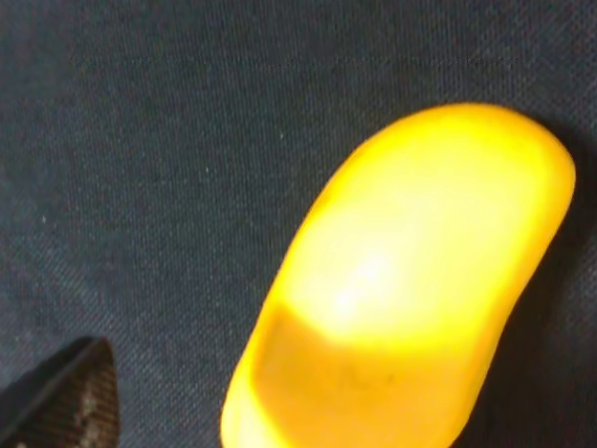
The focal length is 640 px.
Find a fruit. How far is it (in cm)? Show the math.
Position in the image: (403, 289)
Endpoints: (289, 249), (497, 347)
Apparent size = sqrt((497 - 289)^2 + (347 - 249)^2) = 230 px
Real size ≈ 5.6 cm
Depth = focal length * real size / apparent size = 640 * 5.6 / 230 = 15.6 cm
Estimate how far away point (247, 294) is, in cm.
20.8
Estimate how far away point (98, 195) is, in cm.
21.7
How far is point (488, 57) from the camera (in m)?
0.19
